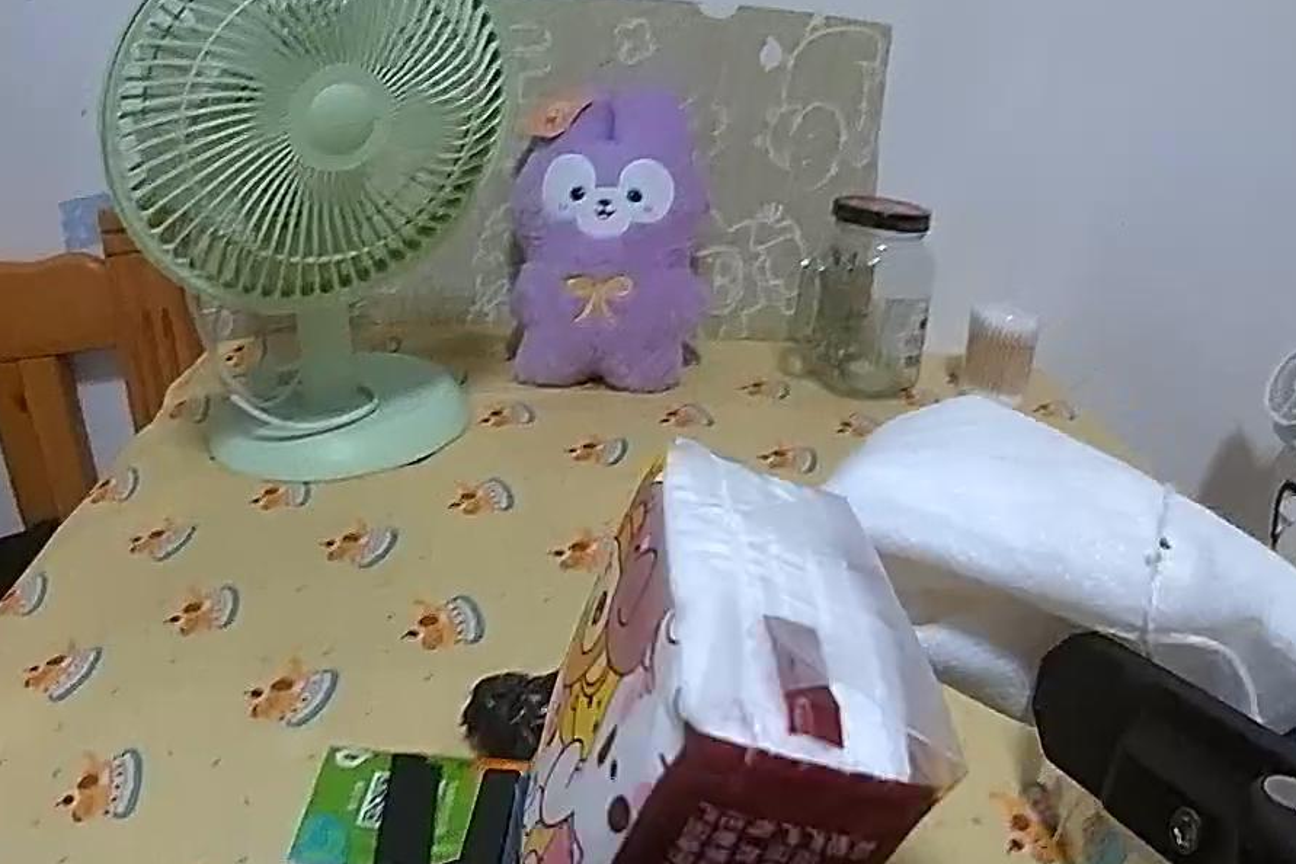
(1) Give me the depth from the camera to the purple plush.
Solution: 575 millimetres
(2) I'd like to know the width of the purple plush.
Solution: 122 millimetres
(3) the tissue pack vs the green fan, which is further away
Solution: the green fan
